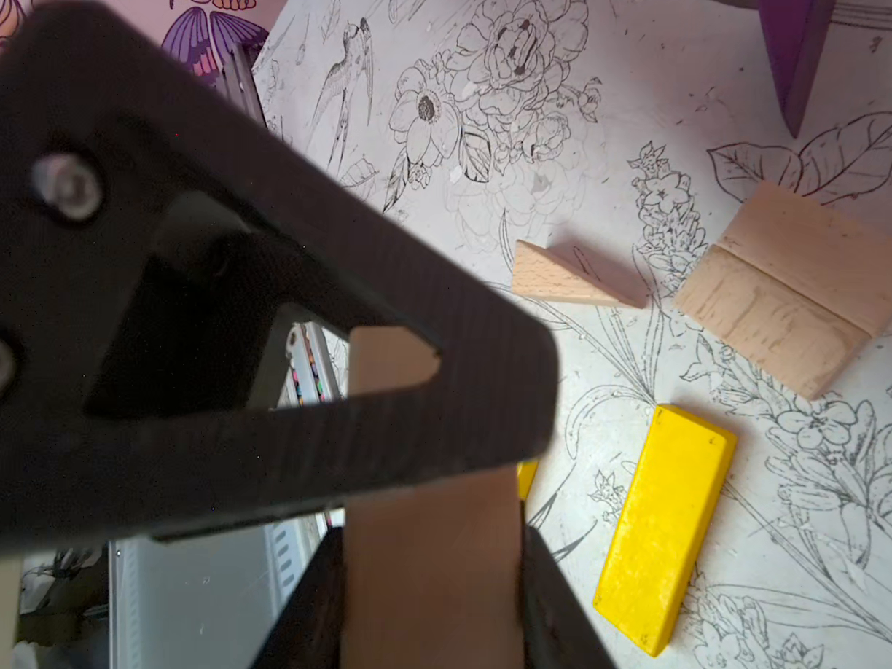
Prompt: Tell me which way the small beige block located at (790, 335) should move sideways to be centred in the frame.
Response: left

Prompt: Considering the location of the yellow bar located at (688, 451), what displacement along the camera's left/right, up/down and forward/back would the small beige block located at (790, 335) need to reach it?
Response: 29 mm to the left / 46 mm down / 18 mm forward

